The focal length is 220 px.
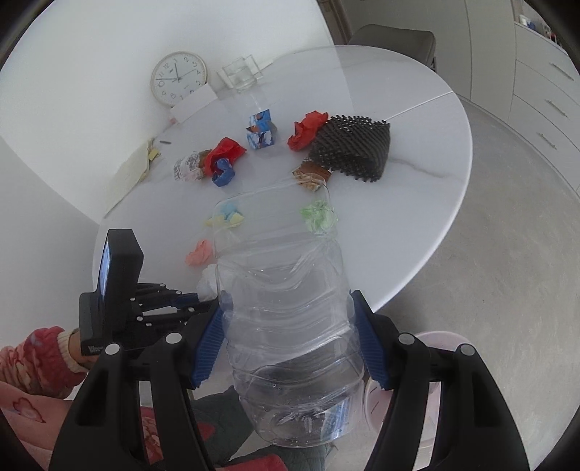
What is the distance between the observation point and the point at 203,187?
0.427m

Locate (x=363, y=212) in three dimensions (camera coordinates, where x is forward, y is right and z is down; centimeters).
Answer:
(26.4, 9.1, -3.2)

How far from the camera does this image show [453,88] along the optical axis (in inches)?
48.02

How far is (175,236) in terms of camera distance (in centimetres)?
38.7

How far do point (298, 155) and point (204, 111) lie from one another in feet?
2.013

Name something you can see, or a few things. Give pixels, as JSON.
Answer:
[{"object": "clear crushed plastic bottle", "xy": [290, 326]}, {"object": "tissue", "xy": [206, 282]}, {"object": "pink bin", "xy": [438, 344]}]

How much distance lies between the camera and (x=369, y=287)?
22.0 centimetres

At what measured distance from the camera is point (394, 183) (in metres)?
0.265

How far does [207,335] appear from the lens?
8.6 centimetres

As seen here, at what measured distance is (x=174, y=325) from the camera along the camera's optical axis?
0.195 meters

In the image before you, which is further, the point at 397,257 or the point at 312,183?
the point at 312,183

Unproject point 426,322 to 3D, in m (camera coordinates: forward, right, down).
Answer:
(0.759, 0.571, 0.352)

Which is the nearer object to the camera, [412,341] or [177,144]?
[412,341]

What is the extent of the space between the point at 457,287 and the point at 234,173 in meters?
0.979

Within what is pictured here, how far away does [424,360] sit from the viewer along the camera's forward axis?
61 mm

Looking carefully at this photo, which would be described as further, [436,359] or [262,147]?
[262,147]

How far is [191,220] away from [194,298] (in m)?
0.183

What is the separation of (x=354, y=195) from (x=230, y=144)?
258mm
